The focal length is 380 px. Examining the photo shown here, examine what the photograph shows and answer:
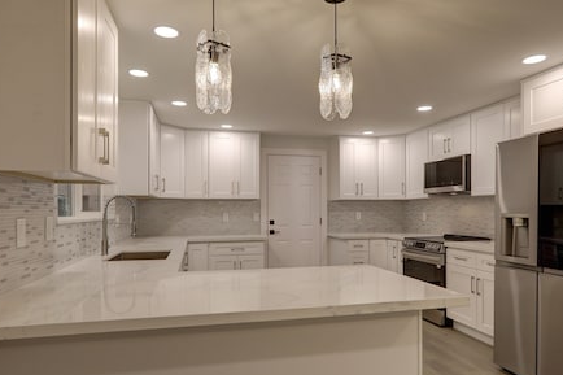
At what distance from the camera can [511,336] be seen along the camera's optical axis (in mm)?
2769

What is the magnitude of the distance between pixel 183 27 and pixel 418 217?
437 centimetres

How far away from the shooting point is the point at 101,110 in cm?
171

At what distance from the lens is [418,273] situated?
432cm

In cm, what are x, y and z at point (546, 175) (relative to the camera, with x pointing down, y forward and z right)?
(-8, 254, 181)

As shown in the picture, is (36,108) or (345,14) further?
(345,14)

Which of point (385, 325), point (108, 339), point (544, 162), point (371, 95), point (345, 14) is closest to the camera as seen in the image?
point (108, 339)

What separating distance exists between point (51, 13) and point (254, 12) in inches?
40.4

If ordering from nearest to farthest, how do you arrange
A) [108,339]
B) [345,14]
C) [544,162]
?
[108,339], [345,14], [544,162]

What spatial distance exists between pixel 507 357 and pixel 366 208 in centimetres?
319

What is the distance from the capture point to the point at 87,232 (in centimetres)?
279

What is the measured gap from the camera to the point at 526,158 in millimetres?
2717

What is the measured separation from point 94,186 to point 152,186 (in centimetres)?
84

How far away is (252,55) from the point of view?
2.63 meters

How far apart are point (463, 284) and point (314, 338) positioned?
292 centimetres

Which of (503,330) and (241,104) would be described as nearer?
(503,330)

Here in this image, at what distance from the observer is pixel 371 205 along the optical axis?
583cm

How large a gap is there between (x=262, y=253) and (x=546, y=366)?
312 centimetres

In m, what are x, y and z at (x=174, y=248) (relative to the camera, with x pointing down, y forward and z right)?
(0.55, 3.37, -0.94)

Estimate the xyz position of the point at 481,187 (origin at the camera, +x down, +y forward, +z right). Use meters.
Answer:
(0.00, 3.88, 2.08)

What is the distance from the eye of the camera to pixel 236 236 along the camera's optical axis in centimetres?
482

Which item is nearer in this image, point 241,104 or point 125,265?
point 125,265

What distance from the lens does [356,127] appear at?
4966 mm
